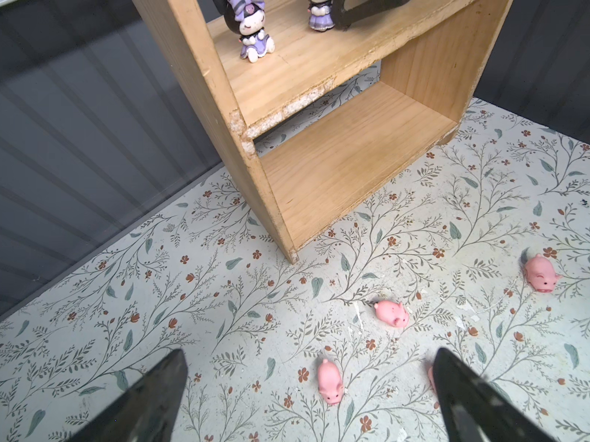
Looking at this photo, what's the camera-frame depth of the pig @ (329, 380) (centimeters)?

It's 32.2 cm away.

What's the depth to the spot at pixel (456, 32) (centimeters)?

Somewhere near 36.3 cm.

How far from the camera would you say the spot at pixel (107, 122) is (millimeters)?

I'd say 450 mm.

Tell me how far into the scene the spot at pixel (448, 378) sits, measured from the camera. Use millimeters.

It's 81 mm away.

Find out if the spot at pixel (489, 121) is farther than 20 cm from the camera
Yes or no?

yes

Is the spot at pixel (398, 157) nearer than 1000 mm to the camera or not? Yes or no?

yes

